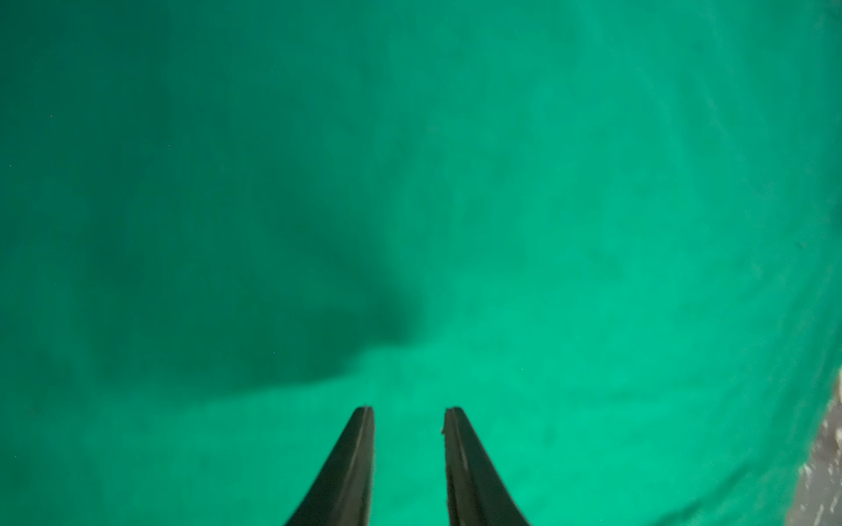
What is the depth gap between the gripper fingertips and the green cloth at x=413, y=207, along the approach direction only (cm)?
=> Estimated 3.9 cm.
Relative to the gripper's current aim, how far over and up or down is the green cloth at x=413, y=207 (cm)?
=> Jog 0.0 cm right and 5.6 cm up.
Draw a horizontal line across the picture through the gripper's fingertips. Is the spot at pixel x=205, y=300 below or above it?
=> The spot at pixel x=205, y=300 appears above the gripper's fingertips in the picture.
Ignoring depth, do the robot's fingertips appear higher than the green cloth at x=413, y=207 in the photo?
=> No.
